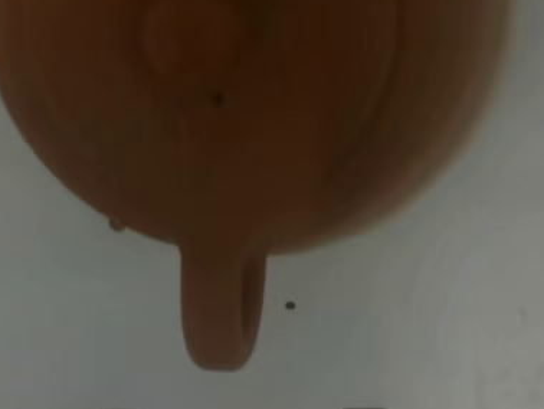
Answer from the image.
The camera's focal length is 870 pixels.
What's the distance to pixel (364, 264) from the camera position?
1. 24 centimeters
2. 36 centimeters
1
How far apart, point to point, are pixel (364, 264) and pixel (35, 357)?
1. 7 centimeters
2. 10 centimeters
2
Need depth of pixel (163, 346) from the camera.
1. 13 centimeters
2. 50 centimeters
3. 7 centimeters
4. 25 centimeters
4
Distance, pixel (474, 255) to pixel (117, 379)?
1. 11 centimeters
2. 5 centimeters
1
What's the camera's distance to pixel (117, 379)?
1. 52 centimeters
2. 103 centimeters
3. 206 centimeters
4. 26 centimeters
4
